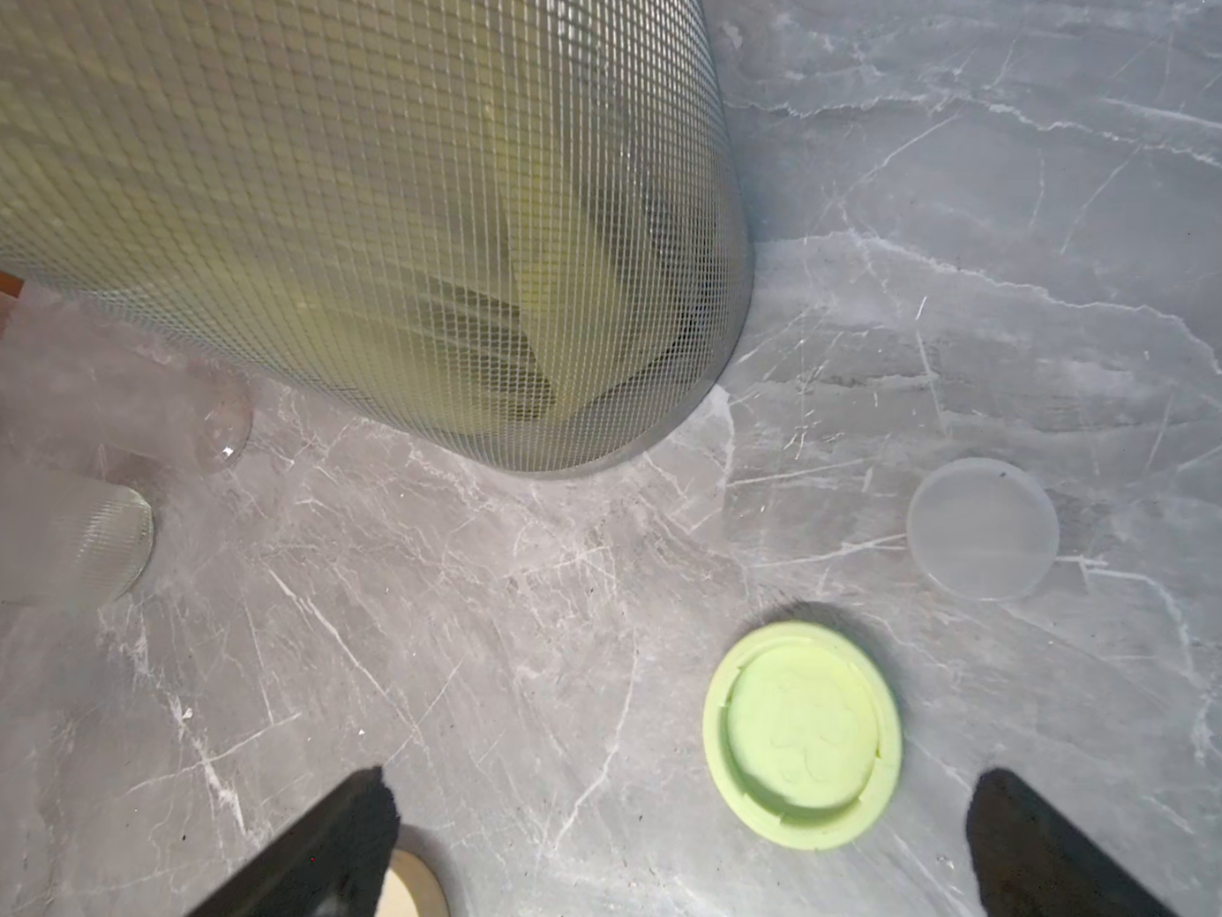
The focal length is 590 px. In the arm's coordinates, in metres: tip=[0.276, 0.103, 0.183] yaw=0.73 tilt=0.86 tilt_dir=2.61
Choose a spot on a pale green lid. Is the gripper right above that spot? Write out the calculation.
Pale green lid: at (801, 740)
Going straight down, the gripper lands at: (817, 735)
Gap right in the picture ~ -0.007 m
Gap up in the picture ~ -0.002 m
Picture right, in the arm's axes = (cos(yaw), sin(yaw)) = (cos(0.73), sin(0.73)) = (0.745, 0.667)
Picture up, in the arm's axes = (-sin(yaw), cos(yaw)) = (-0.667, 0.745)
Move = gap right * picture right + gap up * picture up = -0.007 * (0.745, 0.667) + (-0.002) * (-0.667, 0.745) = (-0.004, -0.006) m
Target = tip + move = (0.276, 0.103) + (-0.004, -0.006) = (0.272, 0.097) m
Length of the move = sqrt((-0.004)**2 + (-0.006)**2) = 0.007 m
Lined up (within 0.02 m)? 0.007 < 0.02, so yes
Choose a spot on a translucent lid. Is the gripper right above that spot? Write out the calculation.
Translucent lid: at (982, 528)
Going straight down, the gripper lands at: (817, 735)
Gap right in the picture ~ 0.071 m
Gap up in the picture ~ 0.075 m
Picture right, in the arm's axes = (cos(yaw), sin(yaw)) = (cos(0.73), sin(0.73)) = (0.745, 0.667)
Picture up, in the arm's axes = (-sin(yaw), cos(yaw)) = (-0.667, 0.745)
Move = gap right * picture right + gap up * picture up = 0.071 * (0.745, 0.667) + 0.075 * (-0.667, 0.745) = (0.003, 0.103) m
Target = tip + move = (0.276, 0.103) + (0.003, 0.103) = (0.279, 0.206) m
Length of the move = sqrt(0.003**2 + 0.103**2) = 0.103 m
Lined up (within 0.02 m)? 0.103 >= 0.02, so no
